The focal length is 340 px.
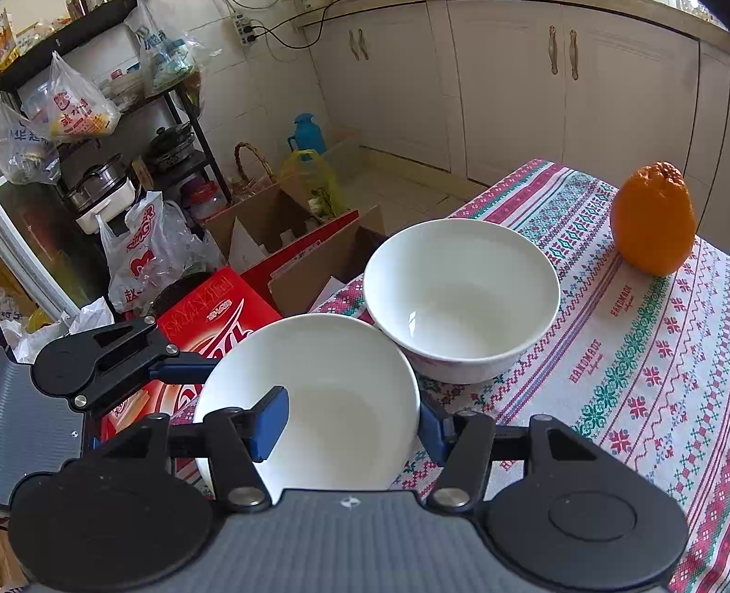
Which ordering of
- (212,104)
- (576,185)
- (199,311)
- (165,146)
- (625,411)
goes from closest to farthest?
(625,411) < (576,185) < (199,311) < (165,146) < (212,104)

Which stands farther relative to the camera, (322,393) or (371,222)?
(371,222)

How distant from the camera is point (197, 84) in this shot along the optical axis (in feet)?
2.950

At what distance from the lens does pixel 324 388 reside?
0.167 metres

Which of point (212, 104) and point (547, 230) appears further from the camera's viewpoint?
point (212, 104)

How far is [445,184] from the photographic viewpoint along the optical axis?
1.323 metres

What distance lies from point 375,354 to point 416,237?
9.6 centimetres

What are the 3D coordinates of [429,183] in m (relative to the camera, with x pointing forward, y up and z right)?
(1.400, 0.476, 0.272)

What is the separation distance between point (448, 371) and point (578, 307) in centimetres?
13.3

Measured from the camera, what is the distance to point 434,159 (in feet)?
4.240

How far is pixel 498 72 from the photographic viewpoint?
824 mm

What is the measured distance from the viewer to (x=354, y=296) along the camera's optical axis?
0.866 ft

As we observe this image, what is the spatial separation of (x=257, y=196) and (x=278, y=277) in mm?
393

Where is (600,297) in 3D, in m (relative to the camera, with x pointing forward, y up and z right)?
(0.220, 0.002, 0.179)

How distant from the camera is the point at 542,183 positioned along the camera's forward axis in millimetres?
329

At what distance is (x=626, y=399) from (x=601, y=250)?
14.3 cm

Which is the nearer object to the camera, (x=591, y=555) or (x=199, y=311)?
(x=591, y=555)

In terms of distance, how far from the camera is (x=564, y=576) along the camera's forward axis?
3.1cm

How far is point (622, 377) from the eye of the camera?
176 millimetres

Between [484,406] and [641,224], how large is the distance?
0.610ft

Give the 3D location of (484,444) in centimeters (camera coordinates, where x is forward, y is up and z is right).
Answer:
(7.7, -3.6, 3.0)

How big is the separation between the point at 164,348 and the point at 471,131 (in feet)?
3.854

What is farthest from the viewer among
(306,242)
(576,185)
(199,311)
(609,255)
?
(306,242)
